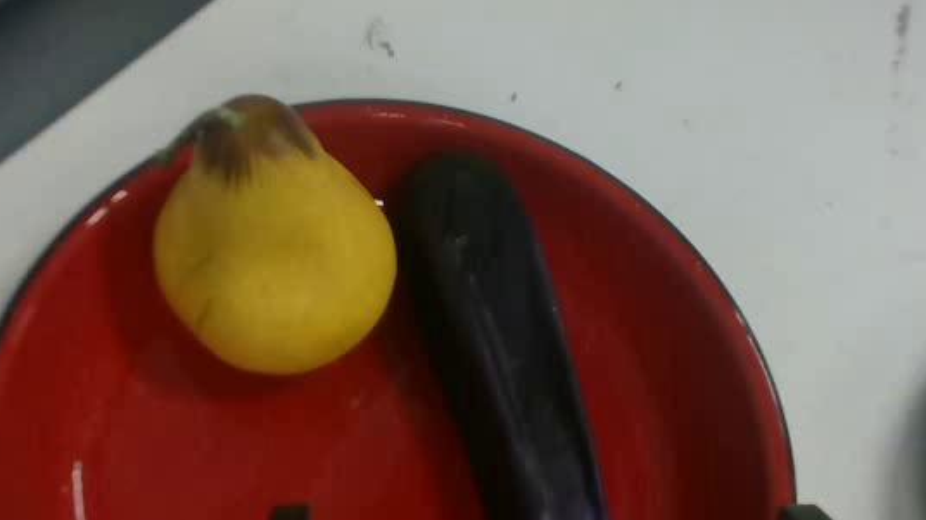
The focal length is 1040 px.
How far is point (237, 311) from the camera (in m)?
0.308
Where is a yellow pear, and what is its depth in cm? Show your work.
Pixel: (273, 244)
Opposite edges: (180, 319), (345, 169)
Size in pixels = √((345 - 180)² + (319 - 169)²) = 223 px
Physical size ≈ 6.9 cm
Depth = focal length × physical size / size in pixels = 1040 × 6.9 / 223 = 32.2 cm
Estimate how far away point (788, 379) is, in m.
0.374
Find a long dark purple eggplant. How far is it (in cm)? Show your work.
Pixel: (469, 247)
Opposite edges: (466, 448), (585, 411)
Size in pixels = √((585 - 466)² + (448 - 411)²) = 125 px
Physical size ≈ 3.9 cm
Depth = focal length × physical size / size in pixels = 1040 × 3.9 / 125 = 32.4 cm
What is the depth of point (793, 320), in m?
0.385
